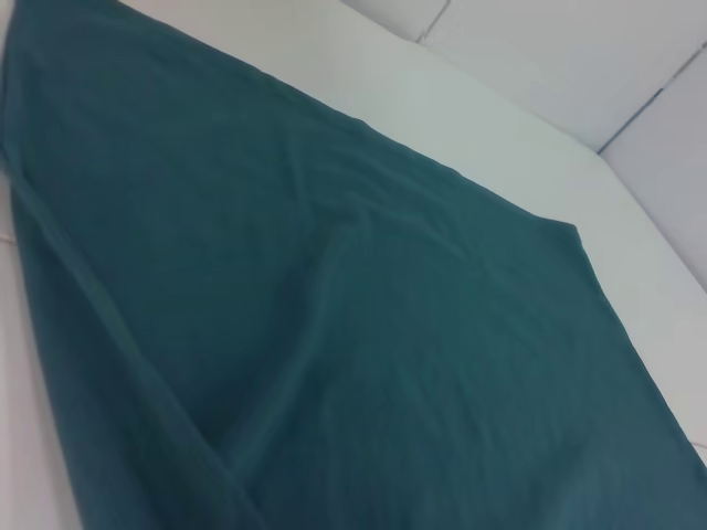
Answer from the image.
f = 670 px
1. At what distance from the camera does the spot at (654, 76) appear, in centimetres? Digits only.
100.9
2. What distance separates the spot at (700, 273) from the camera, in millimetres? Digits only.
905
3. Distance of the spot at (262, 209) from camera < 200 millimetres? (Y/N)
N
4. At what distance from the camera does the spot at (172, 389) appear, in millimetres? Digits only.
268
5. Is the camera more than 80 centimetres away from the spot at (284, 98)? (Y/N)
N
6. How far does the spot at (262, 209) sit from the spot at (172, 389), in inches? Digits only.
6.3
